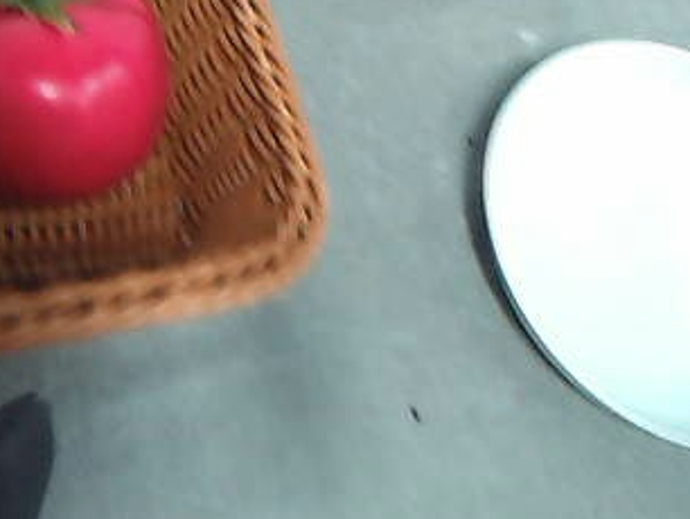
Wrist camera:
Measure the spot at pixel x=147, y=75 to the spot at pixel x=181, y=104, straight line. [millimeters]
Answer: 62 mm
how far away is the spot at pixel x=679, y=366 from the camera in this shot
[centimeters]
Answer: 41.5 cm
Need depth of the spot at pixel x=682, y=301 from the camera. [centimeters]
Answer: 42.8 cm
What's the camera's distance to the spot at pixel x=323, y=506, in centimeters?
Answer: 35.8 cm
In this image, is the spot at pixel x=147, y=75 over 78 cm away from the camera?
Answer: no
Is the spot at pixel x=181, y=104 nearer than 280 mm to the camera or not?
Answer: no
